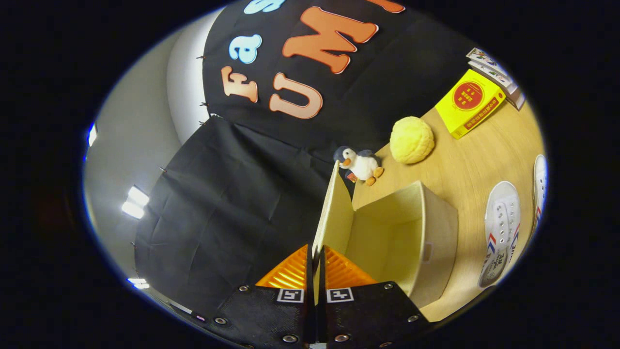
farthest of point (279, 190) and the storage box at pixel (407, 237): Point (279, 190)
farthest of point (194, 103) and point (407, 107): Point (194, 103)
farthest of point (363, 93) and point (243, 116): Point (243, 116)
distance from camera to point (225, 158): 96.2 centimetres
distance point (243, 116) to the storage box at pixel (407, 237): 120.0 centimetres
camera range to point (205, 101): 88.2 centimetres
